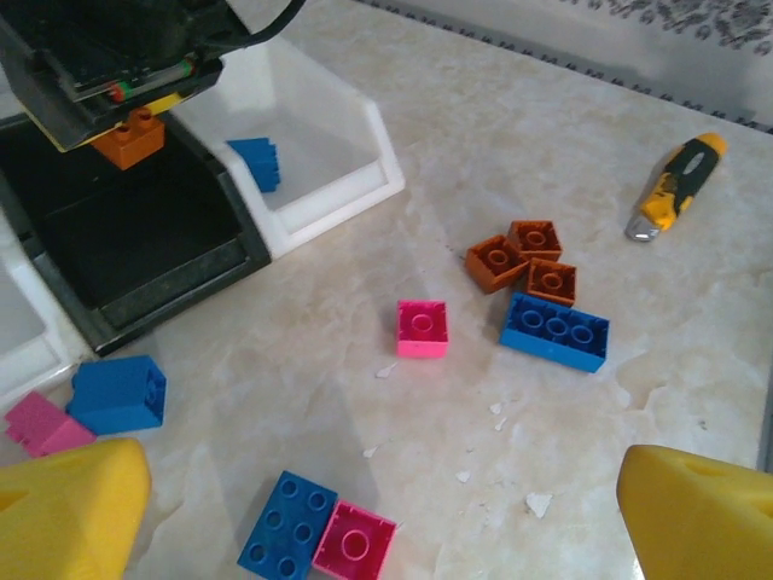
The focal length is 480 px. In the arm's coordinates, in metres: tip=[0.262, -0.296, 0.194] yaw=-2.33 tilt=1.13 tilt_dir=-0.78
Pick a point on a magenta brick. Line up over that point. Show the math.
Magenta brick: pixel (355, 543)
Going straight down, the gripper lands: below the picture
Error right in the picture ≈ -0.005 m
Error up in the picture ≈ 0.016 m
Picture right, in the arm's axes = (cos(yaw), sin(yaw)) = (cos(-2.33), sin(-2.33)) = (-0.688, -0.725)
Picture up, in the arm's axes = (-sin(yaw), cos(yaw)) = (0.725, -0.688)
Move = error right * picture right + error up * picture up = -0.005 * (-0.688, -0.725) + 0.016 * (0.725, -0.688) = (0.015, -0.007) m
Target = tip + move = (0.262, -0.296) + (0.015, -0.007) = (0.277, -0.303) m
Length of the move = sqrt(0.015^2 + (-0.007)^2) = 0.017 m
Lined up before moving (within 0.02 m)? 0.017 < 0.02, so yes
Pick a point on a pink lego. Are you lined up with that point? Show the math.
Pink lego: pixel (423, 323)
Going straight down, the gripper lands: below the picture
Error right in the picture ≈ 0.035 m
Error up in the picture ≈ 0.145 m
Picture right, in the arm's axes = (cos(yaw), sin(yaw)) = (cos(-2.33), sin(-2.33)) = (-0.688, -0.725)
Picture up, in the arm's axes = (-sin(yaw), cos(yaw)) = (0.725, -0.688)
Move = error right * picture right + error up * picture up = 0.035 * (-0.688, -0.725) + 0.145 * (0.725, -0.688) = (0.081, -0.125) m
Target = tip + move = (0.262, -0.296) + (0.081, -0.125) = (0.343, -0.421) m
Length of the move = sqrt(0.081^2 + (-0.125)^2) = 0.149 m
Lined up (within 0.02 m)? 0.149 >= 0.02, so no
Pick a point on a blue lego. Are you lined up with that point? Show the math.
Blue lego: pixel (544, 329)
Going straight down, the gripper lands: below the picture
Error right in the picture ≈ 0.113 m
Error up in the picture ≈ 0.141 m
Picture right, in the arm's axes = (cos(yaw), sin(yaw)) = (cos(-2.33), sin(-2.33)) = (-0.688, -0.725)
Picture up, in the arm's axes = (-sin(yaw), cos(yaw)) = (0.725, -0.688)
Move = error right * picture right + error up * picture up = 0.113 * (-0.688, -0.725) + 0.141 * (0.725, -0.688) = (0.024, -0.179) m
Target = tip + move = (0.262, -0.296) + (0.024, -0.179) = (0.286, -0.475) m
Length of the move = sqrt(0.024^2 + (-0.179)^2) = 0.181 m
Lined up (within 0.02 m)? 0.181 >= 0.02, so no
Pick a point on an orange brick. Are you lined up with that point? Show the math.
Orange brick: pixel (133, 141)
Going straight down, the gripper lands: below the picture
Error right in the picture ≈ -0.132 m
Error up in the picture ≈ 0.192 m
Picture right, in the arm's axes = (cos(yaw), sin(yaw)) = (cos(-2.33), sin(-2.33)) = (-0.688, -0.725)
Picture up, in the arm's axes = (-sin(yaw), cos(yaw)) = (0.725, -0.688)
Move = error right * picture right + error up * picture up = -0.132 * (-0.688, -0.725) + 0.192 * (0.725, -0.688) = (0.230, -0.036) m
Target = tip + move = (0.262, -0.296) + (0.230, -0.036) = (0.492, -0.332) m
Length of the move = sqrt(0.230^2 + (-0.036)^2) = 0.233 m
Lined up (within 0.02 m)? 0.233 >= 0.02, so no
